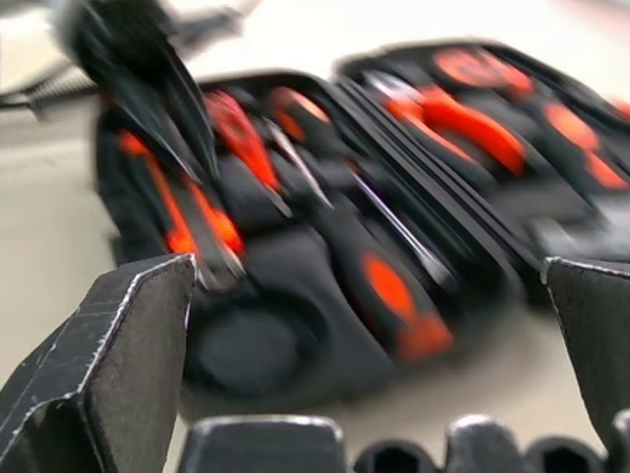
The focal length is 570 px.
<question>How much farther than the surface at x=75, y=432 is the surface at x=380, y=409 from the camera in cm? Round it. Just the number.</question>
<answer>14</answer>
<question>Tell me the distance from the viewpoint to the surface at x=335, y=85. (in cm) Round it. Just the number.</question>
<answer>36</answer>
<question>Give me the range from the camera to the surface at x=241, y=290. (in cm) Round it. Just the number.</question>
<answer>23</answer>
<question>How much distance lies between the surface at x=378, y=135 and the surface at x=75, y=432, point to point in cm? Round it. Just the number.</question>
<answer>26</answer>
